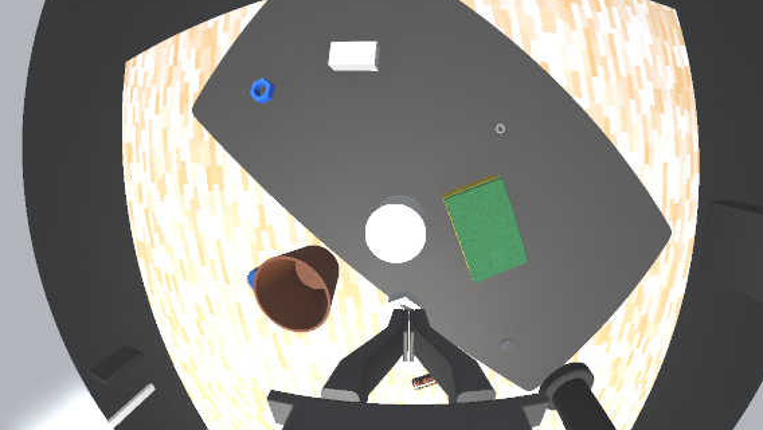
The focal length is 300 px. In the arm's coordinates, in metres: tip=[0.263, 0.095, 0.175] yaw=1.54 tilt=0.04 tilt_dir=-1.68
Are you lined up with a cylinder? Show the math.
Cylinder: pixel (396, 229)
Spot straight below the gripper: (415, 239)
Gap right in the picture ≈ -0.016 m
Gap up in the picture ≈ 0.028 m
Picture right, in the arm's axes = (cos(yaw), sin(yaw)) = (cos(1.54), sin(1.54)) = (0.031, 1.000)
Picture up, in the arm's axes = (-sin(yaw), cos(yaw)) = (-1.000, 0.031)
Move = gap right * picture right + gap up * picture up = -0.016 * (0.031, 1.000) + 0.028 * (-1.000, 0.031) = (-0.028, -0.015) m
Goal = tip + move = (0.263, 0.095) + (-0.028, -0.015) = (0.235, 0.080) m
Length of the move = sqrt((-0.028)^2 + (-0.015)^2) = 0.032 m
Lined up (within 0.02 m)? 0.032 >= 0.02, so no
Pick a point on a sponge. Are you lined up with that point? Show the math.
Sponge: pixel (485, 227)
Spot straight below the gripper: (415, 239)
Gap right in the picture ≈ 0.070 m
Gap up in the picture ≈ 0.023 m
Picture right, in the arm's axes = (cos(yaw), sin(yaw)) = (cos(1.54), sin(1.54)) = (0.031, 1.000)
Picture up, in the arm's axes = (-sin(yaw), cos(yaw)) = (-1.000, 0.031)
Move = gap right * picture right + gap up * picture up = 0.070 * (0.031, 1.000) + 0.023 * (-1.000, 0.031) = (-0.021, 0.071) m
Goal = tip + move = (0.263, 0.095) + (-0.021, 0.071) = (0.242, 0.166) m
Length of the move = sqrt((-0.021)^2 + 0.071^2) = 0.074 m
Lined up (within 0.02 m)? 0.074 >= 0.02, so no
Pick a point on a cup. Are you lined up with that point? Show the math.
Cup: pixel (297, 288)
Spot straight below the gripper: (415, 239)
Gap right in the picture ≈ -0.140 m
Gap up in the picture ≈ -0.062 m
Picture right, in the arm's axes = (cos(yaw), sin(yaw)) = (cos(1.54), sin(1.54)) = (0.031, 1.000)
Picture up, in the arm's axes = (-sin(yaw), cos(yaw)) = (-1.000, 0.031)
Move = gap right * picture right + gap up * picture up = -0.140 * (0.031, 1.000) + (-0.062) * (-1.000, 0.031) = (0.058, -0.142) m
Goal = tip + move = (0.263, 0.095) + (0.058, -0.142) = (0.321, -0.047) m
Length of the move = sqrt(0.058^2 + (-0.142)^2) = 0.153 m
Lined up (within 0.02 m)? 0.153 >= 0.02, so no
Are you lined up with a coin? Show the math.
Coin: pixel (505, 344)
Spot straight below the gripper: (415, 239)
Gap right in the picture ≈ 0.123 m
Gap up in the picture ≈ -0.147 m
Picture right, in the arm's axes = (cos(yaw), sin(yaw)) = (cos(1.54), sin(1.54)) = (0.031, 1.000)
Picture up, in the arm's axes = (-sin(yaw), cos(yaw)) = (-1.000, 0.031)
Move = gap right * picture right + gap up * picture up = 0.123 * (0.031, 1.000) + (-0.147) * (-1.000, 0.031) = (0.151, 0.118) m
Goal = tip + move = (0.263, 0.095) + (0.151, 0.118) = (0.414, 0.213) m
Length of the move = sqrt(0.151^2 + 0.118^2) = 0.192 m
Lined up (within 0.02 m)? 0.192 >= 0.02, so no
